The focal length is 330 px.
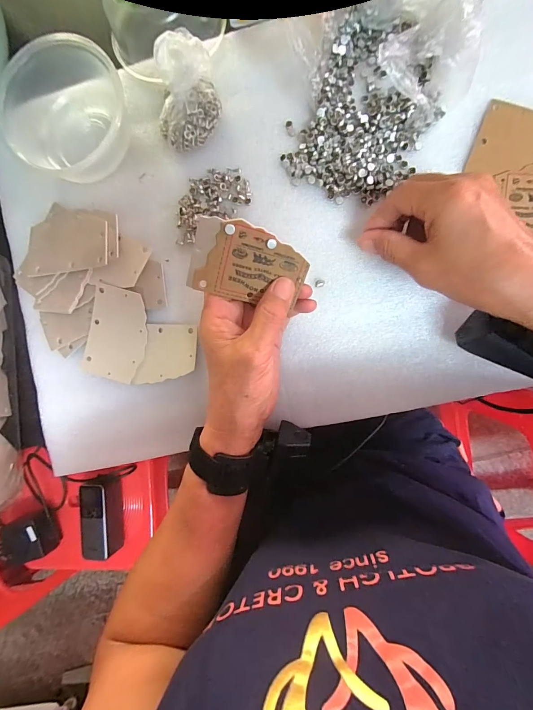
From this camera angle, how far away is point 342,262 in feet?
0.950

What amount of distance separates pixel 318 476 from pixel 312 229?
9.52 inches

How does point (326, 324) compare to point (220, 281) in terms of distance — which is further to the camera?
point (326, 324)

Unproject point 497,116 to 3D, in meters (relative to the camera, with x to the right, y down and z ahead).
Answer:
(0.194, -0.200, 0.273)

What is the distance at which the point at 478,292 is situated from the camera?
0.677 ft

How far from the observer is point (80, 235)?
11.58 inches

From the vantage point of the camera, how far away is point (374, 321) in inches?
11.24

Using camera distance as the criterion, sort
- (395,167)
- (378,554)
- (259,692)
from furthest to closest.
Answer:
(395,167) → (378,554) → (259,692)

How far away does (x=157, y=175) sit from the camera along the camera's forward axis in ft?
1.025

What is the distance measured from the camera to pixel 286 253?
0.236m

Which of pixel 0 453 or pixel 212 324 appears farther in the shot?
pixel 0 453

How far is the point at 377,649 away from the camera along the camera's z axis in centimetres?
16.1

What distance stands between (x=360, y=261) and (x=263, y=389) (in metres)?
0.146

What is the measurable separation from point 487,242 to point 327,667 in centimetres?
24.5

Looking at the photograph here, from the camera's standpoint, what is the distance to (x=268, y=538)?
0.898 feet

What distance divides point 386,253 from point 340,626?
0.241m

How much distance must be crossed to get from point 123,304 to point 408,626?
306 millimetres

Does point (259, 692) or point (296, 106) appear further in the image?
point (296, 106)

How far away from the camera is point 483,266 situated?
0.652 feet

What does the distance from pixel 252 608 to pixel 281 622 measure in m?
0.023

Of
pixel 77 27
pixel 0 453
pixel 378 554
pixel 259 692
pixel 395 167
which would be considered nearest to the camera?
pixel 259 692

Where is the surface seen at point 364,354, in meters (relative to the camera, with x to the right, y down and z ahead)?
(0.087, 0.000, 0.286)

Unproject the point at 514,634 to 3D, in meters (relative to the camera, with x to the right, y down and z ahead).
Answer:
(0.114, 0.129, 0.150)
